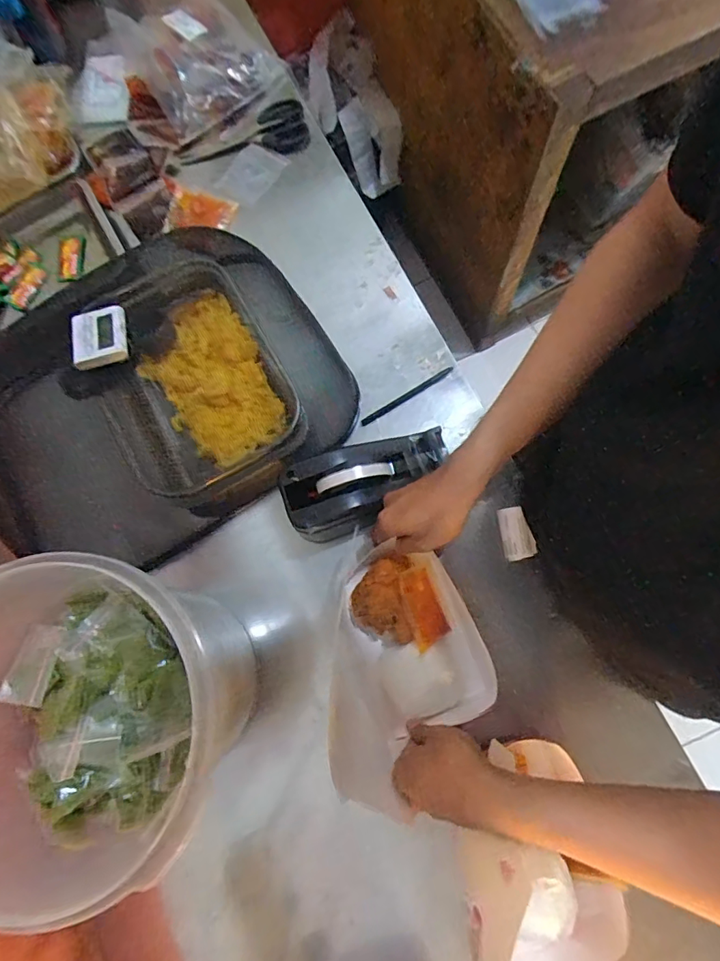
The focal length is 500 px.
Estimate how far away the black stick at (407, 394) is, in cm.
64.4
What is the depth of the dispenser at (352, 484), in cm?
56.5
